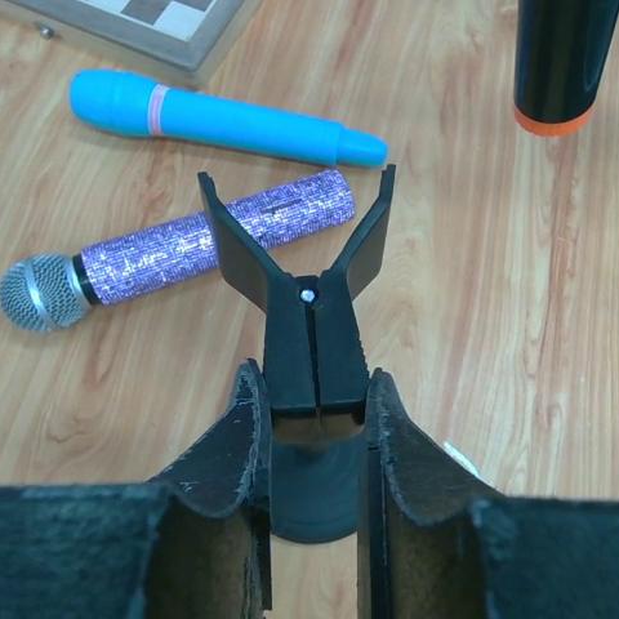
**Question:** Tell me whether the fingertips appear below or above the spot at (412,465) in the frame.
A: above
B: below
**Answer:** A: above

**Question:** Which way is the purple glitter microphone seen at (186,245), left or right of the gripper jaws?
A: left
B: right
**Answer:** A: left

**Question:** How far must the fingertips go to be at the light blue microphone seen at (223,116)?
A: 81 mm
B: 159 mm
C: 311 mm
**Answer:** C: 311 mm

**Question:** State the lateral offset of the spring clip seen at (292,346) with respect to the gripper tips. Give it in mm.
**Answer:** 7 mm to the left.

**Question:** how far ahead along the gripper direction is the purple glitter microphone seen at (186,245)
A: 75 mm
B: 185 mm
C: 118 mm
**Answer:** B: 185 mm

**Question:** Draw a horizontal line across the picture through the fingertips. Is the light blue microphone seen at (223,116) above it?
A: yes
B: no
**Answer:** A: yes

